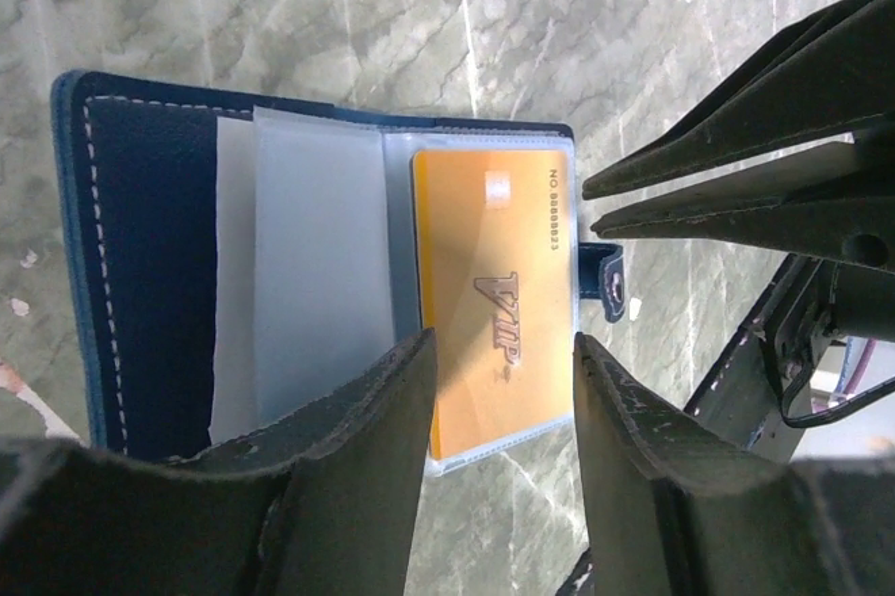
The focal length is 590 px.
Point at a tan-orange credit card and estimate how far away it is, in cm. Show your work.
Pixel: (492, 195)
Edges: (490, 151), (506, 435)
Span in the image = √((506 - 490)² + (435 - 151)²) = 284 px
Physical span ≈ 8.5 cm
Distance = focal length × physical span / span in the image = 590 × 8.5 / 284 = 17.7 cm
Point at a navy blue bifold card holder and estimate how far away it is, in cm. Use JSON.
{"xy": [133, 125], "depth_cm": 11.4}
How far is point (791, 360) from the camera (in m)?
0.367
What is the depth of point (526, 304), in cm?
17.8
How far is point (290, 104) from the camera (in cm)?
13.8
